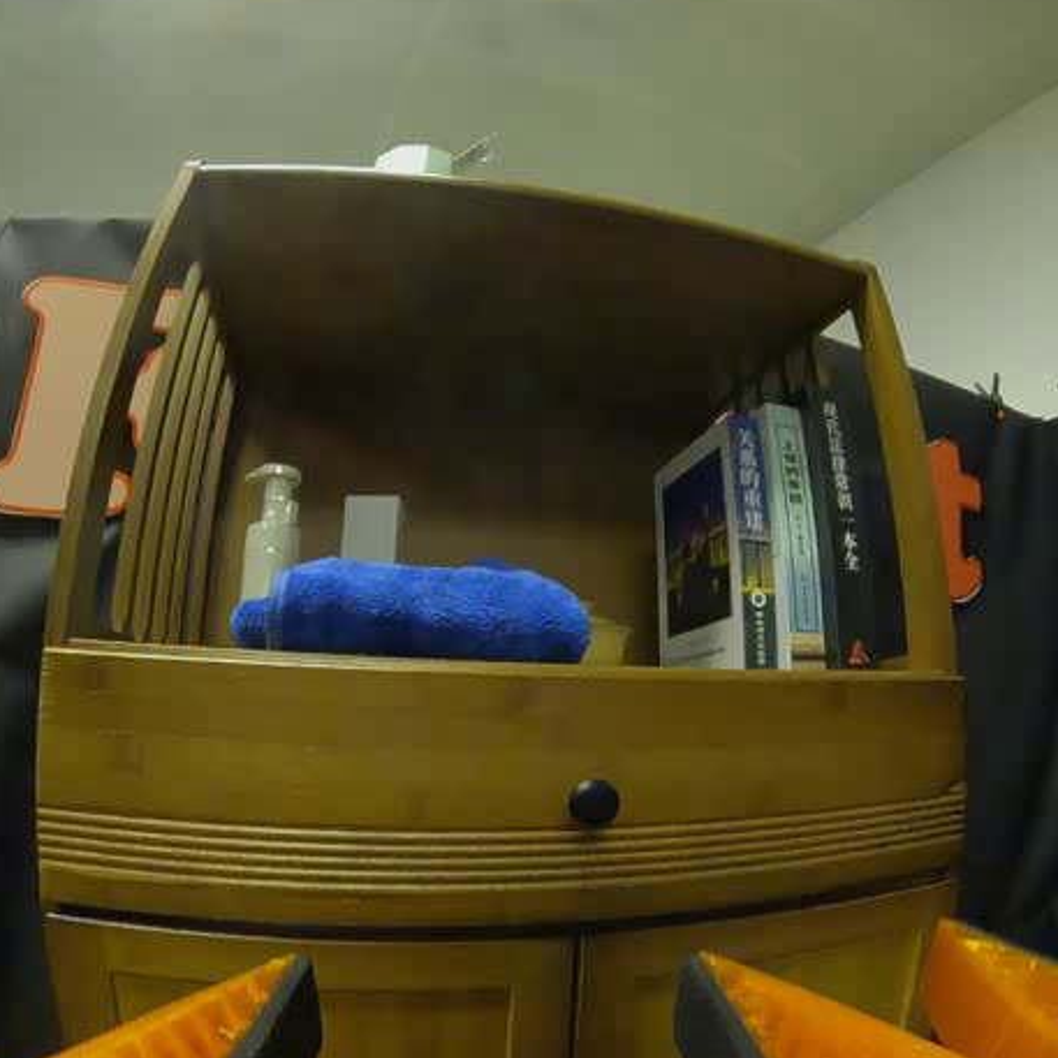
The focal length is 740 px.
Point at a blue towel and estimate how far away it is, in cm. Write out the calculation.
Pixel: (489, 610)
Opposite edges: (278, 604), (586, 615)
Span in the image = √((586 − 278)² + (615 − 604)²) = 308 px
Real span ≈ 16.4 cm
Distance from the camera = focal length × real span / span in the image = 740 × 16.4 / 308 = 39.4 cm
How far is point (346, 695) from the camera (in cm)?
32.9
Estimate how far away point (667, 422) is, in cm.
81.3
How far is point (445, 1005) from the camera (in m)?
0.33
